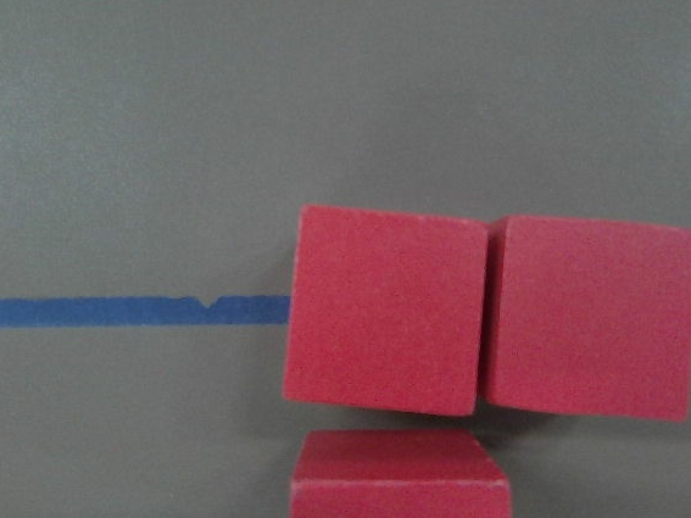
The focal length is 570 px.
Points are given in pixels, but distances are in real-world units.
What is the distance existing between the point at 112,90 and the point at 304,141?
0.070 m

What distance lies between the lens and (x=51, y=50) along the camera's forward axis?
203 millimetres

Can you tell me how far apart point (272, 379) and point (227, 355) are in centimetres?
1.8

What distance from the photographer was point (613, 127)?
0.658 feet

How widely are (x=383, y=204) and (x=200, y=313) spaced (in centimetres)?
7.4

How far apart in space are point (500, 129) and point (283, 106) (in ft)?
0.253

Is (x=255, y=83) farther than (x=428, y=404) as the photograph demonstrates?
Yes

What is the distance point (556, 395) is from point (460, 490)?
0.035 metres

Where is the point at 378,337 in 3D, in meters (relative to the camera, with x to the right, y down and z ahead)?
(0.008, 0.020, 0.144)

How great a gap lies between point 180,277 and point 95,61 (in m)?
0.082

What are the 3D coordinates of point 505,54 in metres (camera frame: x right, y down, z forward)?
(0.057, -0.073, 0.202)

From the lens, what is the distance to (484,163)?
0.655ft

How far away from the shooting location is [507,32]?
0.666ft

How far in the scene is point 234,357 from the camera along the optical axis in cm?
19.5

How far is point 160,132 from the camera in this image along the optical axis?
0.201 meters

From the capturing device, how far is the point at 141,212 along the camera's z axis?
199mm

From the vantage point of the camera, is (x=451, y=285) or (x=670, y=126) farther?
(x=670, y=126)

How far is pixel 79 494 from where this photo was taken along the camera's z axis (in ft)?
0.630

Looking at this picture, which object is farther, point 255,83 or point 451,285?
point 255,83

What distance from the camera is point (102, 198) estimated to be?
199mm

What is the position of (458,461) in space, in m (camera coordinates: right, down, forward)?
(0.030, 0.053, 0.148)
